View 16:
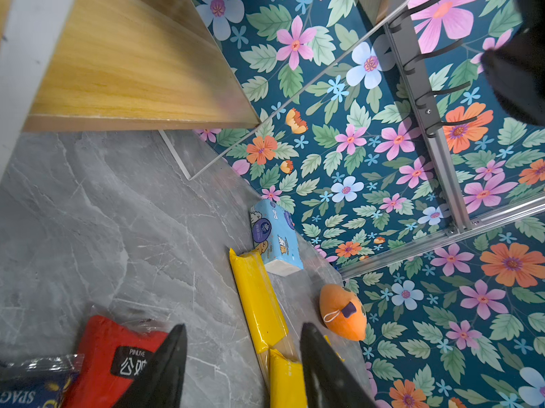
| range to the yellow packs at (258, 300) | 36.9 cm |
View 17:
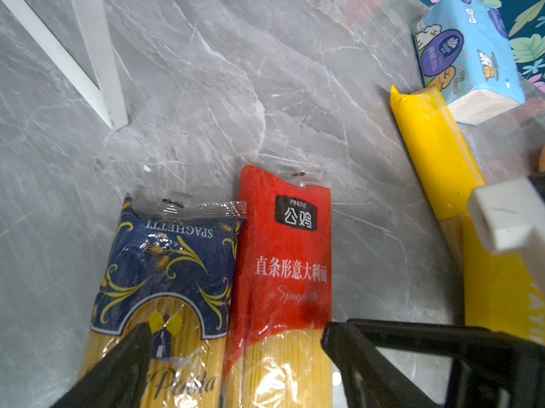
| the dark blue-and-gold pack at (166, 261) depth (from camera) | 12.5 cm |
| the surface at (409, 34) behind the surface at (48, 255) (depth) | 24.6 cm |
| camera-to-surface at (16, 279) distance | 11.4 cm |
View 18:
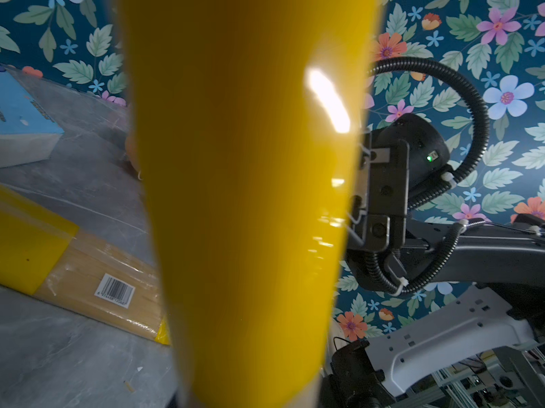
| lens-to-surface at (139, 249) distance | 32.5 cm |
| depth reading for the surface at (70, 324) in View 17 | 12.1 cm |
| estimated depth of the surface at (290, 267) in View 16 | 47.3 cm |
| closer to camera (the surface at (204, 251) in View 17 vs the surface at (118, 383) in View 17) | the surface at (118, 383) in View 17 |
